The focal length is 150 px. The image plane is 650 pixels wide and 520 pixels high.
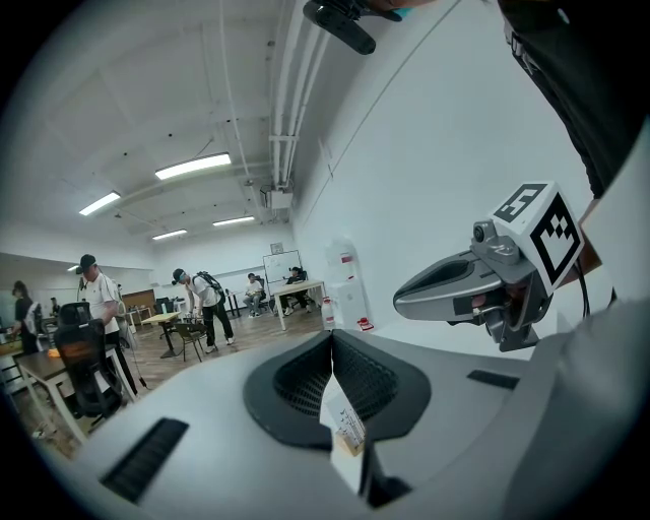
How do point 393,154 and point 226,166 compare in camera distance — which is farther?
point 226,166

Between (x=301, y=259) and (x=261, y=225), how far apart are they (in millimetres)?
1850

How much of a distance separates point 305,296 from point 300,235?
162.8 centimetres

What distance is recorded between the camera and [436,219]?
721mm

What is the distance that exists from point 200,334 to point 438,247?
2967 mm

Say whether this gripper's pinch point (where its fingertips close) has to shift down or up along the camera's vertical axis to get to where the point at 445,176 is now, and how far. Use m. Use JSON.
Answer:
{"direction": "up", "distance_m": 0.465}

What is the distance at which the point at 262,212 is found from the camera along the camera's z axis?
4399 millimetres

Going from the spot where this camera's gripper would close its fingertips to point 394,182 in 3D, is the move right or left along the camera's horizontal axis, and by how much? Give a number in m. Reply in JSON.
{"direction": "right", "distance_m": 0.444}

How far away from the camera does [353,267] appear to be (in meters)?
1.635

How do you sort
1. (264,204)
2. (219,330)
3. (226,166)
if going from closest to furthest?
1. (226,166)
2. (219,330)
3. (264,204)

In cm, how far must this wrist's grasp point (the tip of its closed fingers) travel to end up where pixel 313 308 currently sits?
375.4

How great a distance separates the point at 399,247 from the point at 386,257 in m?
0.170

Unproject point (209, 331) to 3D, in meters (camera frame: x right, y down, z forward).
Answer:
(-1.962, 1.227, 2.066)

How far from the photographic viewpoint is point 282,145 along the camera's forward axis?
2199 mm

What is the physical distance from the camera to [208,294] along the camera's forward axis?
2.147 metres

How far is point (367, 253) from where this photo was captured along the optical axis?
141.6cm

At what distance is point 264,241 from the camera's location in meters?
4.975

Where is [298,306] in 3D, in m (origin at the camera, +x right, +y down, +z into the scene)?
(-0.808, 1.330, 4.127)

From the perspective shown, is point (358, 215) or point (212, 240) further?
point (212, 240)

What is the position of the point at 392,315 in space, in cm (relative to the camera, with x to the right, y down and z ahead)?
(55.2, 48.3, 120.4)

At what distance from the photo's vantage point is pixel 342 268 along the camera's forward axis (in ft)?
5.217

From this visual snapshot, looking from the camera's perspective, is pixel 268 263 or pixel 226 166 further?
pixel 268 263

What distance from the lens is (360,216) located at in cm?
140.0

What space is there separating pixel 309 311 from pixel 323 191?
2.639 m

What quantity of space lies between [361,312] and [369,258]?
1.864ft

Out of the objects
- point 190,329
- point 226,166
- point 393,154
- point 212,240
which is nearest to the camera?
point 393,154

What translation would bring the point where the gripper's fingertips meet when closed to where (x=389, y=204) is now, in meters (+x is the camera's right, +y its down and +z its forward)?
(0.436, -0.438, 0.916)
